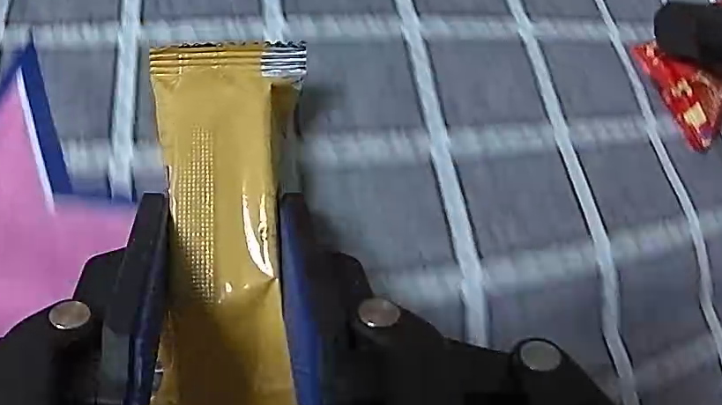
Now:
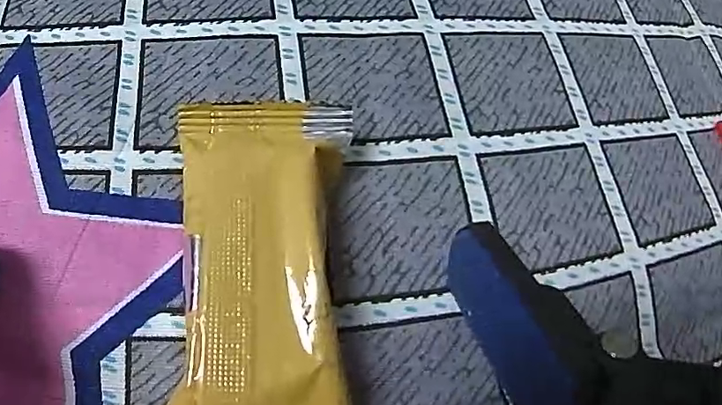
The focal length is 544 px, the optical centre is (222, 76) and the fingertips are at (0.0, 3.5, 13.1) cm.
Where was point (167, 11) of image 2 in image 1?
[161, 9]
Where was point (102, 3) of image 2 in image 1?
[100, 1]
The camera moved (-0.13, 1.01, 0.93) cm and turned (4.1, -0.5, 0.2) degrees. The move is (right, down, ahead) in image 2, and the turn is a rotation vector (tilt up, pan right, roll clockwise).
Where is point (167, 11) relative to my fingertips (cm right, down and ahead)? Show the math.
Match in image 1: (161, 9)
Lens distortion: small
Corrected for the turn = (161, 9) rotated by (-4.1, 0.5, -0.2) degrees = (166, 48)
Disparity in y = 48 − 11 = 37 px
Pixels from centre = 48 − 76 = -28 px
Depth = (focal length × move down − pixels from centre × move ahead) / disparity = (544 × 1.01 − (-28) × 0.93) / 37 = (549.44 − (-26.04)) / 37 = 575.48 / 37 = 15.6 cm
Right of the camera = (x − centre x) × depth / focal length = (167 − 222) × 15.6 / 544 = -1.6 cm
Down from the camera = (y − centre y) × depth / focal length = (11 − 76) × 15.6 / 544 = -1.9 cm
From the fingertips = (right, down, depth) − fingertips = (-1.6, -1.9, 15.6) − (0.0, 3.5, 13.1) = (-1.6, -5.4, 2.5) cm
Would closing now pinch that exact spot? no
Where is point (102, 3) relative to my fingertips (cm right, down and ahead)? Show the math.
Match in image 1: (100, 1)
Lens distortion: small
Corrected for the turn = (100, 1) rotated by (-4.1, 0.5, -0.2) degrees = (106, 41)
Disparity in y = 41 − 3 = 38 px
Pixels from centre = 41 − 76 = -35 px
Depth = (focal length × move down − pixels from centre × move ahead) / disparity = (544 × 1.01 − (-35) × 0.93) / 38 = (549.44 − (-32.55)) / 38 = 581.99 / 38 = 15.3 cm
Right of the camera = (x − centre x) × depth / focal length = (102 − 222) × 15.3 / 544 = -3.4 cm
Down from the camera = (y − centre y) × depth / focal length = (3 − 76) × 15.3 / 544 = -2.1 cm
From the fingertips = (right, down, depth) − fingertips = (-3.4, -2.1, 15.3) − (0.0, 3.5, 13.1) = (-3.4, -5.6, 2.2) cm
Would closing now pinch that exact spot? no
